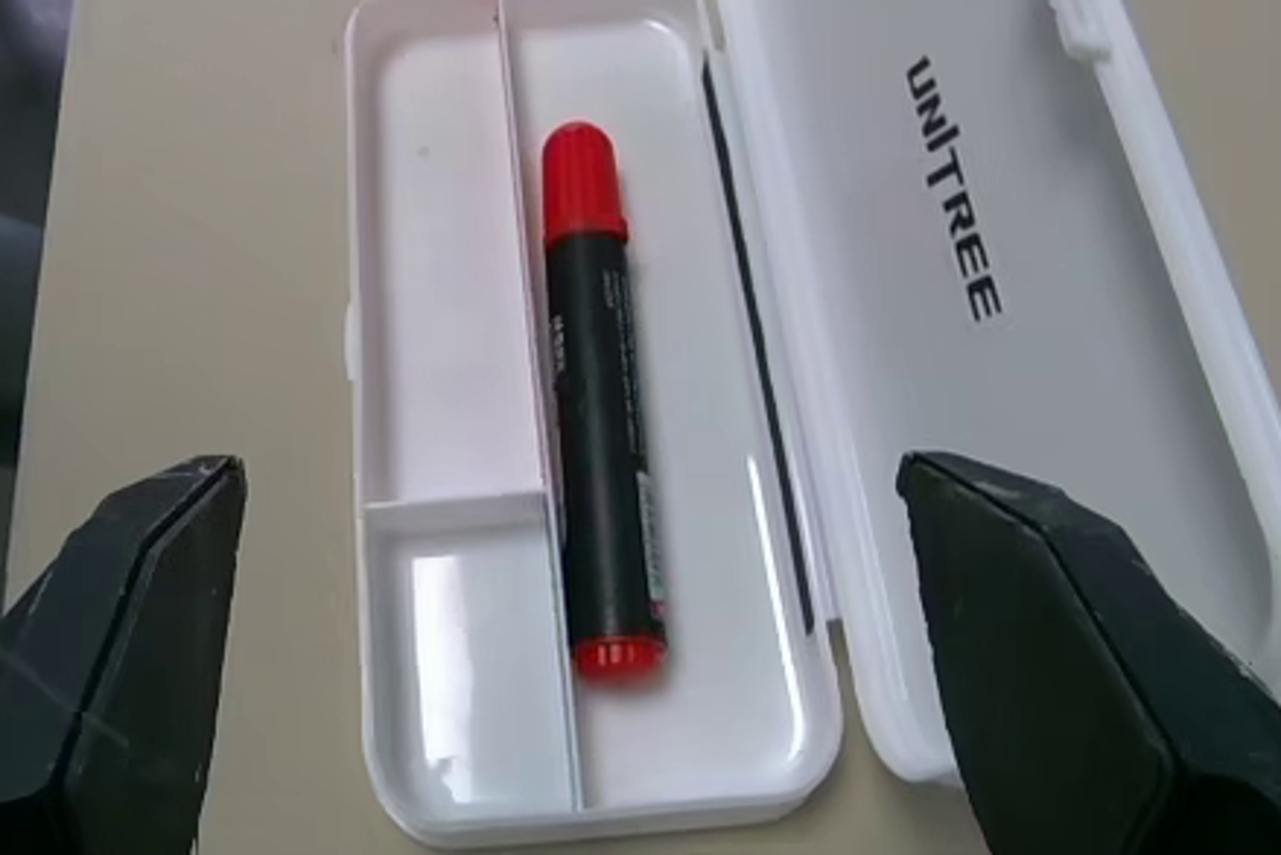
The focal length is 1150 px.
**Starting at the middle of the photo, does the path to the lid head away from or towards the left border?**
Away from

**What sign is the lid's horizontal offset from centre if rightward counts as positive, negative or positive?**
Positive

